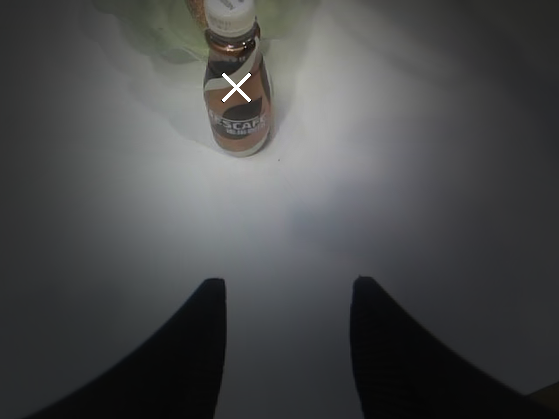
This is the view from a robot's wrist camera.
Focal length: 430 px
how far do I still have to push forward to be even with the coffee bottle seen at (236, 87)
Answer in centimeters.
22.1 cm
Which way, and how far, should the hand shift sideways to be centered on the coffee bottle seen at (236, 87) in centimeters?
Left: 3.6 cm
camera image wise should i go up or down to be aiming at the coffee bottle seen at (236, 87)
Up
